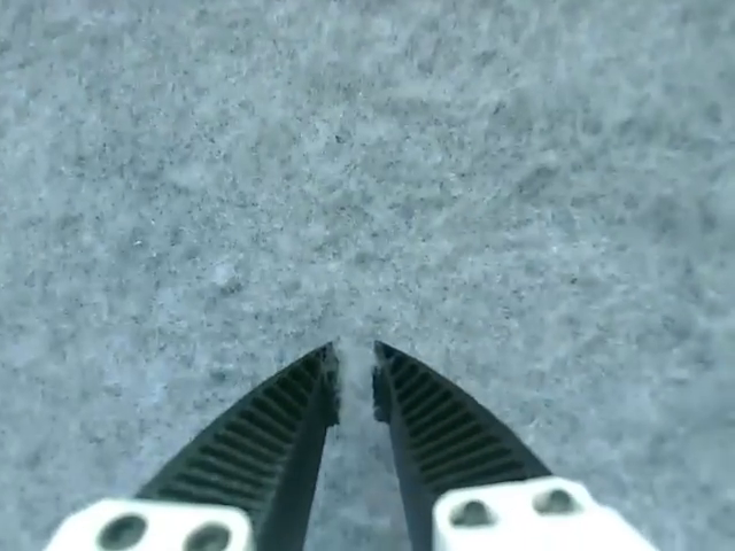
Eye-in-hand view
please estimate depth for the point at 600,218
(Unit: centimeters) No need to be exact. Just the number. 12
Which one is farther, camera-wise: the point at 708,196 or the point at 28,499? point at 28,499
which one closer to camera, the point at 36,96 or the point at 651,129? point at 651,129
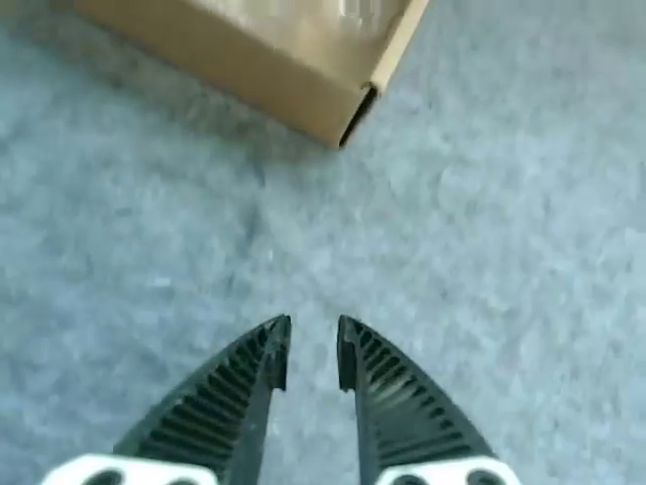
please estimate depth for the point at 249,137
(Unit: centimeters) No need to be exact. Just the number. 17
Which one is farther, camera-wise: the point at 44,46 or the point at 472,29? point at 472,29
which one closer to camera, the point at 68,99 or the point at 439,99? point at 68,99
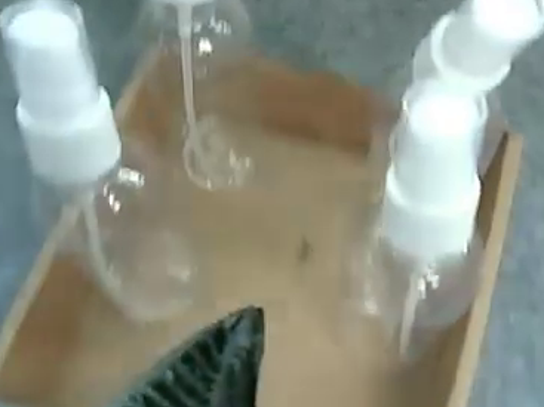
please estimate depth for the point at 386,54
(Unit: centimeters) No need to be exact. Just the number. 32
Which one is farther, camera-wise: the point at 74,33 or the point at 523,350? point at 523,350
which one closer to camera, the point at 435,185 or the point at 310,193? point at 435,185
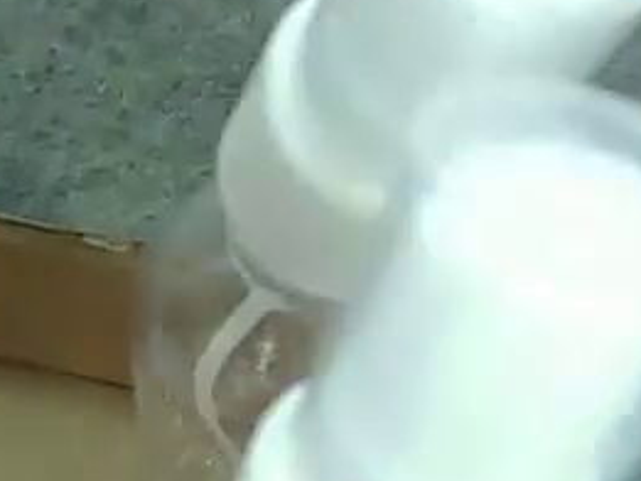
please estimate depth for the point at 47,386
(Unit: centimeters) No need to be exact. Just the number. 21
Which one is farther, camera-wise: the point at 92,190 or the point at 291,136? point at 92,190
